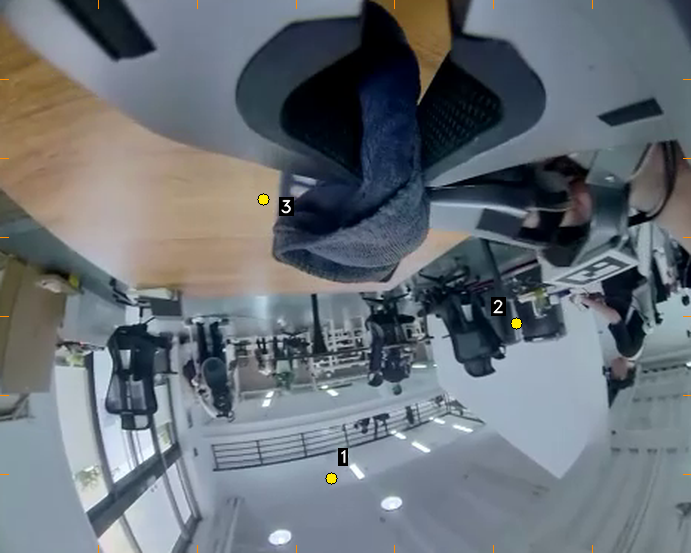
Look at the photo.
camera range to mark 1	15.2 ft
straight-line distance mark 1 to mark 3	22.5 ft
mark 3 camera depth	1.2 ft
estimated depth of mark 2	8.8 ft
